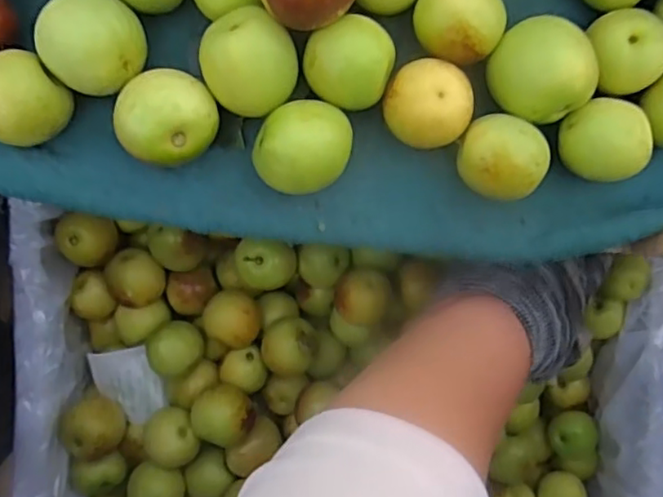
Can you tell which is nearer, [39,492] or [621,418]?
[39,492]

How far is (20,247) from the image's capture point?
0.380 m

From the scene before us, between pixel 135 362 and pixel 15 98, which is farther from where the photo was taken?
pixel 135 362

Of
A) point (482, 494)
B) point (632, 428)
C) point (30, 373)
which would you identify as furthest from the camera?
point (632, 428)

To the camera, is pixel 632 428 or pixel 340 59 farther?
pixel 632 428

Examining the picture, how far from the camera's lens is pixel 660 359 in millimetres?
415

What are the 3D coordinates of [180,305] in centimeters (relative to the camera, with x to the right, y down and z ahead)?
(-10.1, 3.8, 42.5)

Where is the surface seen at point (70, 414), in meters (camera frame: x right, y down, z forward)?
(-0.168, 0.107, 0.412)

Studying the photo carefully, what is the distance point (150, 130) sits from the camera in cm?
23.4

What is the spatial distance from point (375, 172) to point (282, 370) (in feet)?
0.606

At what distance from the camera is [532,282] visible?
34.2 cm

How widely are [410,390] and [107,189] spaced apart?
14.8 cm

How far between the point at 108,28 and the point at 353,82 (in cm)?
9.1

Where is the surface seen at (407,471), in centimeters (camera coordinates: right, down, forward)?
(2.2, 6.4, 18.1)

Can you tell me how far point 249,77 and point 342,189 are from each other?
0.213ft

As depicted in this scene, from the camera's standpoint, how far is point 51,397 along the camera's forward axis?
0.395m

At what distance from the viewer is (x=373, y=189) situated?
0.272 m

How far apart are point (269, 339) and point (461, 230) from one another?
0.590 ft

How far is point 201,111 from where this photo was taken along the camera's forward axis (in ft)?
0.777

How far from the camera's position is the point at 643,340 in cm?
41.8

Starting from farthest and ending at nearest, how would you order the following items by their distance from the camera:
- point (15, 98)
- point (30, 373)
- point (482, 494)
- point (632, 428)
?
1. point (632, 428)
2. point (30, 373)
3. point (15, 98)
4. point (482, 494)

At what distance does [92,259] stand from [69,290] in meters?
0.034

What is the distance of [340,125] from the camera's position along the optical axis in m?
0.243
